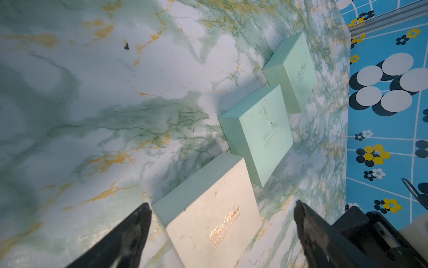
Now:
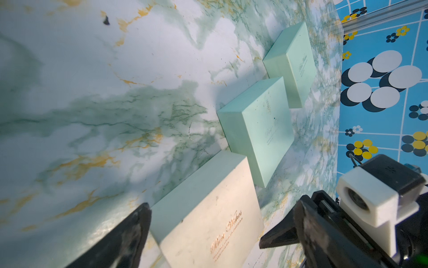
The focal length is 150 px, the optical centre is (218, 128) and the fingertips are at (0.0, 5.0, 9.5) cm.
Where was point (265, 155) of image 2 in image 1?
[262, 157]
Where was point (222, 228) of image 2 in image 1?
[220, 220]
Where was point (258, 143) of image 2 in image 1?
[255, 146]
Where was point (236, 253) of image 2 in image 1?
[234, 245]
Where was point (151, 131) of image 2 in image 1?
[160, 135]
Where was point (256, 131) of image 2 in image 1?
[253, 135]
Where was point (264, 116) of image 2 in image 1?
[261, 121]
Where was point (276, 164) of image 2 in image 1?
[274, 166]
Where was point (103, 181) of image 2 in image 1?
[122, 175]
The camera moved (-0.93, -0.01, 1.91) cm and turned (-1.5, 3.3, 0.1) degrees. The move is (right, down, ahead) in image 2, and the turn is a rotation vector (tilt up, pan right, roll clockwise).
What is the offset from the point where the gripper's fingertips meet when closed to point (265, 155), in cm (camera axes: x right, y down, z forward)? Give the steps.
Match in image 1: (262, 157)
Lens distortion: small
Corrected for the turn = (262, 157) rotated by (1.5, -3.3, -0.1) degrees = (253, 152)
Parallax in x = 253 - 265 = -12 px
Pixels from centre = 253 - 218 = 35 px
Depth = (focal length · move right - pixels from centre · move ahead) / parallax = (150 · (-0.93) - 35 · 1.91) / (-12) = (-139.5 - 66.85) / (-12) = -206.35 / (-12) = 17.2 cm
Right of the camera = (x - centre x) · depth / focal length = (265 - 218) · 17.2 / 150 = 5.4 cm
Down from the camera = (y - centre y) · depth / focal length = (155 - 128) · 17.2 / 150 = 3.1 cm
From the fingertips = (right, down, depth) - fingertips = (5.4, 3.1, 17.2) - (0.0, 5.0, 9.5) = (5.4, -1.9, 7.7) cm
Would closing now pinch that exact spot? no
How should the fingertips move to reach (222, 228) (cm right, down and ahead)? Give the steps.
Match in image 1: (220, 220)
Lens distortion: small
Corrected for the turn = (220, 220) rotated by (1.5, -3.3, -0.1) degrees = (212, 215)
Parallax in y = 215 - 228 = -13 px
Pixels from centre = 215 - 128 = 87 px
Depth = (focal length · move down - pixels from centre · move ahead) / parallax = (150 · (-0.01) - 87 · 1.91) / (-13) = (-1.5 - 166.17) / (-13) = -167.67 / (-13) = 12.9 cm
Right of the camera ≈ 0.3 cm
Down from the camera ≈ 8.1 cm
From the fingertips = (right, down, depth) - fingertips = (0.3, 8.1, 12.9) - (0.0, 5.0, 9.5) = (0.3, 3.1, 3.4) cm
Would closing now pinch that exact spot? no
